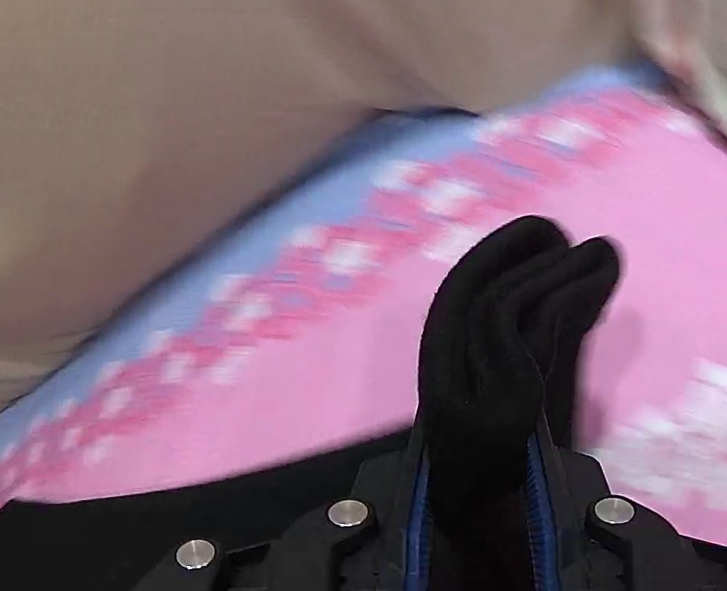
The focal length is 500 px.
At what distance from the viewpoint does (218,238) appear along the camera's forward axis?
0.52 meters

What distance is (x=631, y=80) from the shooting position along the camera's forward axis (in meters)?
0.35

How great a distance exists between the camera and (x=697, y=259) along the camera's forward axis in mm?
220

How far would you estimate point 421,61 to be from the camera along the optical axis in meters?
0.38

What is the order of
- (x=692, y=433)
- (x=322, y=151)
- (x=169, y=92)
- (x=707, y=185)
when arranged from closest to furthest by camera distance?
1. (x=692, y=433)
2. (x=707, y=185)
3. (x=169, y=92)
4. (x=322, y=151)

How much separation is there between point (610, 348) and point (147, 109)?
1.267 ft

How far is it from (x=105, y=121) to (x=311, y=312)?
246 mm

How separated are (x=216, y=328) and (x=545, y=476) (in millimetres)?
370

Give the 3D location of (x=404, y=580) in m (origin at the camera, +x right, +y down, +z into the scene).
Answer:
(0.004, 0.044, 0.069)

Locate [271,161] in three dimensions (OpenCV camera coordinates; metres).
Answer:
(-0.087, -0.120, 0.446)

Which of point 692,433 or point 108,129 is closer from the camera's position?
point 692,433

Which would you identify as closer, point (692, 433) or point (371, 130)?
point (692, 433)

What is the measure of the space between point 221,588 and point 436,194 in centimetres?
33.9

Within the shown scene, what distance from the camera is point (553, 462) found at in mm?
90

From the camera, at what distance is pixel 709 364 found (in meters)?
0.18

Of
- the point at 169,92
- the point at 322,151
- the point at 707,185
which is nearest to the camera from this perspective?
the point at 707,185

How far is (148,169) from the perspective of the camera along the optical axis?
0.42m

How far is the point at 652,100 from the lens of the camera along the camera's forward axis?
31.9cm

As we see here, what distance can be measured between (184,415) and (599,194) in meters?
0.34

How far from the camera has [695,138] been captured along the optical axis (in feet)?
0.90

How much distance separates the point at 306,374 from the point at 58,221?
31.3cm

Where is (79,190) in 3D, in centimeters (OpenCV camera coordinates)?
(-27.3, -9.3, 41.0)

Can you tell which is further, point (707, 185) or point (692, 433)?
point (707, 185)
